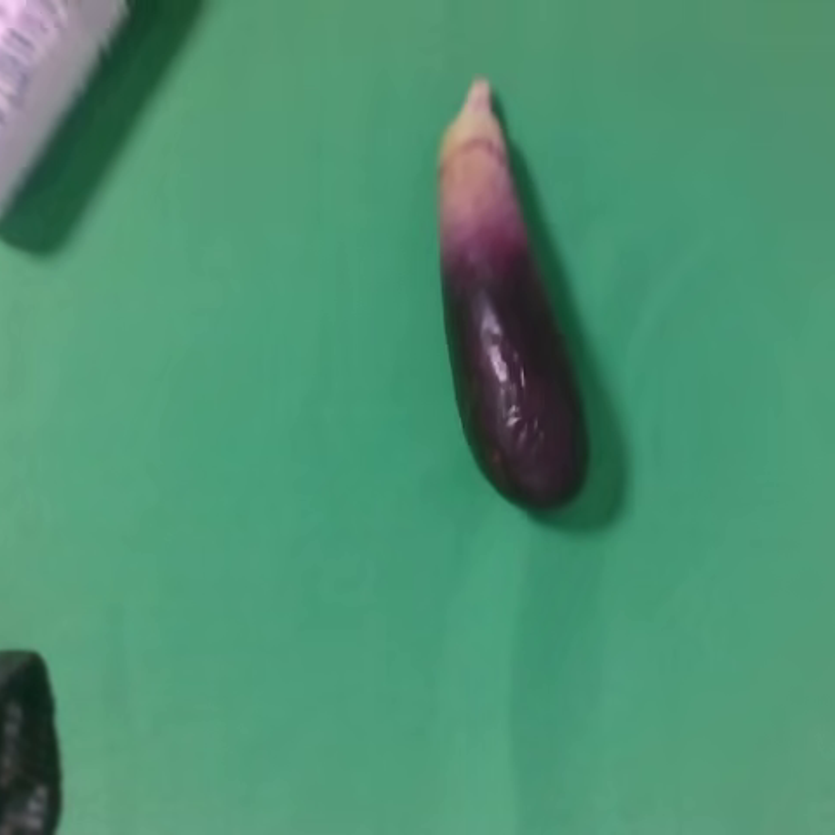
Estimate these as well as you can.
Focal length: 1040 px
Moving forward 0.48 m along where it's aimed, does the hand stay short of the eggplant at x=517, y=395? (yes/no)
no
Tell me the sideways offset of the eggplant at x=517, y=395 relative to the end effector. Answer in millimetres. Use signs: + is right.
+31
